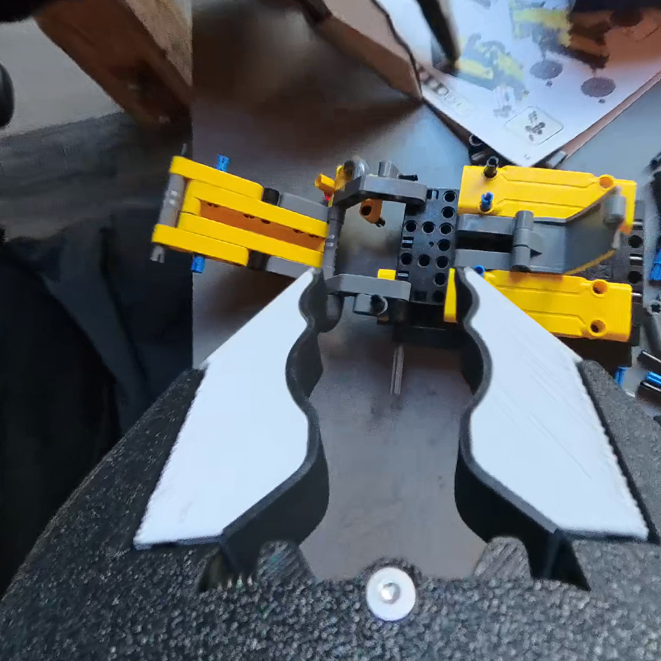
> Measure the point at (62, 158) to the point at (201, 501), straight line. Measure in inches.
55.6 inches
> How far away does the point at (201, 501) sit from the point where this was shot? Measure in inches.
2.8 inches
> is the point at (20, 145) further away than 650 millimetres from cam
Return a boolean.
True
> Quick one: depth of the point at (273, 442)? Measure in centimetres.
7.8 centimetres
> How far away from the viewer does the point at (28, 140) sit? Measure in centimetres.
127.3 centimetres
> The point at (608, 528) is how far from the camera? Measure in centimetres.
5.8 centimetres
